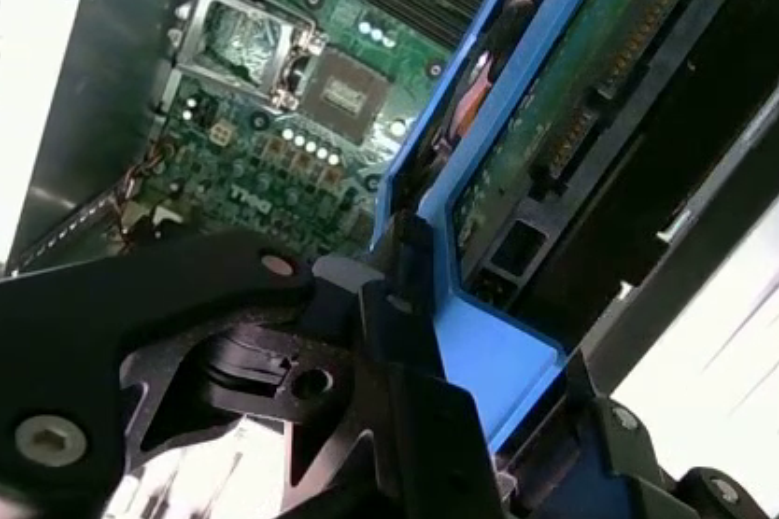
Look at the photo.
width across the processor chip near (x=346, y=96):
4.1 cm.
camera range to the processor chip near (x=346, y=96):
41.3 cm.
